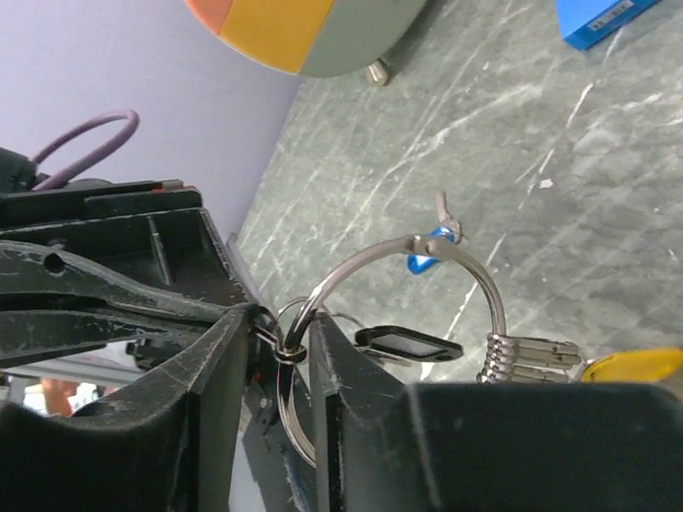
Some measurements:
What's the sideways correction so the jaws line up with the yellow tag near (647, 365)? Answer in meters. Right 0.154 meters
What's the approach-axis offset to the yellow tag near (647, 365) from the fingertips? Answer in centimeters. 1.2 centimeters
